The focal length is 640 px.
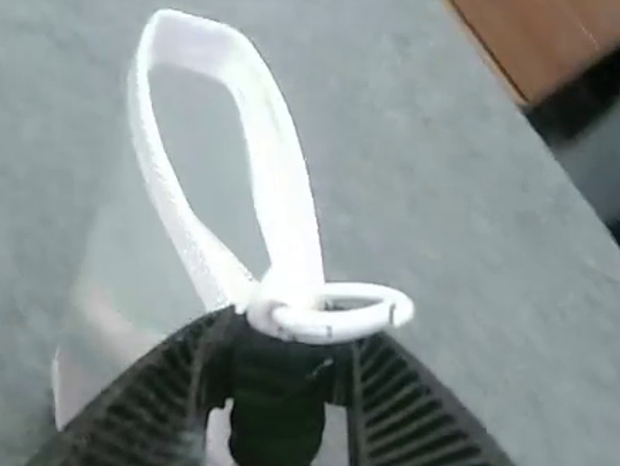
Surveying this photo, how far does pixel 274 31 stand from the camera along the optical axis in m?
0.467

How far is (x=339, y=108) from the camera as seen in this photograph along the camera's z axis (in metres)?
0.466

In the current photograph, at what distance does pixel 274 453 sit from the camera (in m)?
0.121

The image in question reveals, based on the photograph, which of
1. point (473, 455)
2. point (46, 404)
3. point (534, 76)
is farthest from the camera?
point (534, 76)

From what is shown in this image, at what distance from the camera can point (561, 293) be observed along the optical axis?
1.589ft

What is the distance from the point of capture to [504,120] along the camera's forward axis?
1.728 feet

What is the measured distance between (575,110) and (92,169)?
4.794 feet

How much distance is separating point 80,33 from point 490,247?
12.45 inches

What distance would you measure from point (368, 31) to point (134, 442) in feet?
1.501

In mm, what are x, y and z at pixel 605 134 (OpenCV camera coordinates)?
(519, -174, 1130)

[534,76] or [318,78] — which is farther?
[534,76]

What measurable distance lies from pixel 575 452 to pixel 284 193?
1.225 ft

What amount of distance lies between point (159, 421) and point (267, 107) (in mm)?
100

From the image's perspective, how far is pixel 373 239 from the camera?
439mm

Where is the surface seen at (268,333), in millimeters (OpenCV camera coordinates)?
(-8, 19, 120)

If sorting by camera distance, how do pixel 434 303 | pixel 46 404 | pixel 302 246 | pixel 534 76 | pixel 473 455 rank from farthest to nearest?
pixel 534 76 > pixel 434 303 > pixel 46 404 > pixel 302 246 > pixel 473 455

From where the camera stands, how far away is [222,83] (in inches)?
7.07

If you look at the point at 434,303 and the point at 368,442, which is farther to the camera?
the point at 434,303

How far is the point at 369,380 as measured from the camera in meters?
0.107

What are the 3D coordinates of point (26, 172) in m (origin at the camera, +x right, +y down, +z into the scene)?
(-0.160, -0.034, 0.366)

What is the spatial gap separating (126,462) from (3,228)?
303 mm

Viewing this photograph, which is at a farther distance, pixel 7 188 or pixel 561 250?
pixel 561 250

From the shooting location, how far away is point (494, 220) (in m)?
0.485
